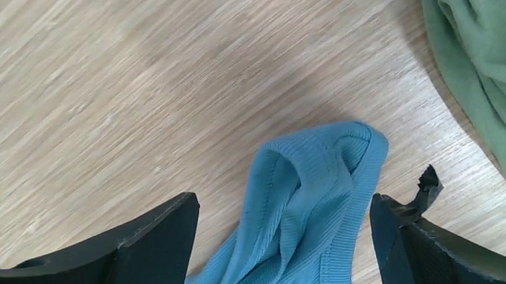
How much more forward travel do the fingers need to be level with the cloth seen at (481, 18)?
~4.8 centimeters
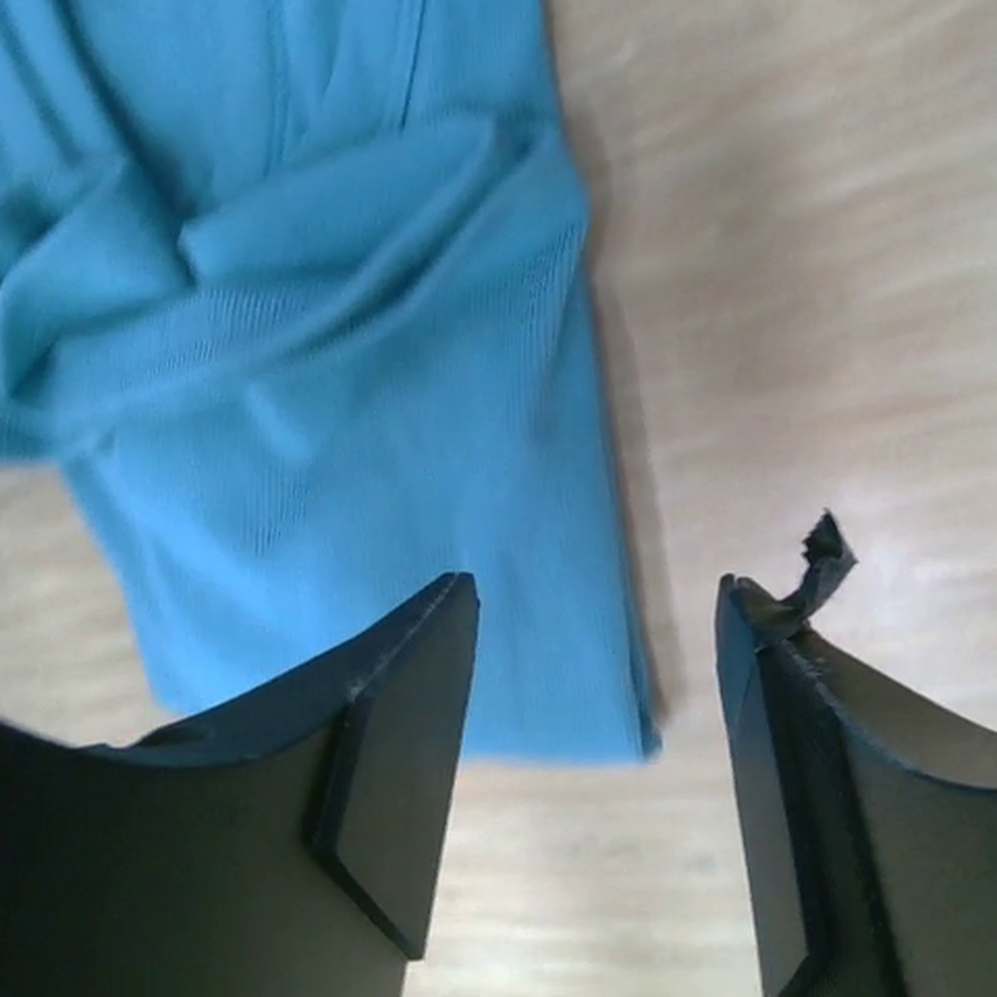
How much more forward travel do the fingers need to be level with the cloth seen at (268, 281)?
~7.7 centimeters
